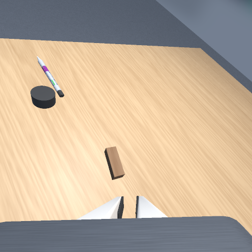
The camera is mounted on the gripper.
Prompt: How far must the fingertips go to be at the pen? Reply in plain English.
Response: Measured from the fingertips, the pen is 29.9 cm away.

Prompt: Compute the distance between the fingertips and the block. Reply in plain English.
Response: The distance separating the block from the fingertips is 13.7 cm.

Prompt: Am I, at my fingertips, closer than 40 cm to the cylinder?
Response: yep

